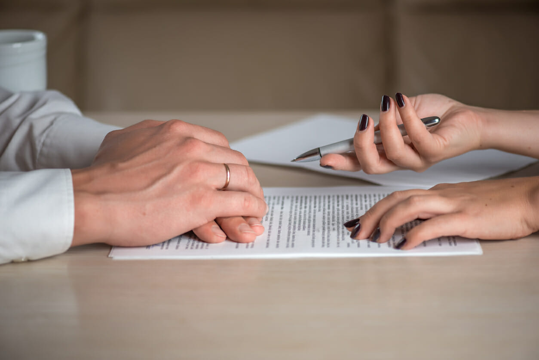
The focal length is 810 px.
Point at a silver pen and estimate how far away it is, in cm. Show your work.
Pixel: (349, 143)
Endpoints: (292, 160), (439, 119)
Span in pixels = sqrt((439 - 292)^2 + (160 - 119)^2) = 153 px
Physical span: about 13.5 cm
Depth = focal length * physical span / span in pixels = 810 * 13.5 / 153 = 71.5 cm
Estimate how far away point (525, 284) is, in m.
0.559
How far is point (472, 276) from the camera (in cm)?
56.8
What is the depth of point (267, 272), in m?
0.584
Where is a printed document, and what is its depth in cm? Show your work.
Pixel: (305, 232)
Endpoints: (111, 251), (475, 240)
Span in pixels = sqrt((475 - 111)^2 + (251 - 240)^2) = 364 px
Physical span: about 28.3 cm
Depth = focal length * physical span / span in pixels = 810 * 28.3 / 364 = 63.0 cm
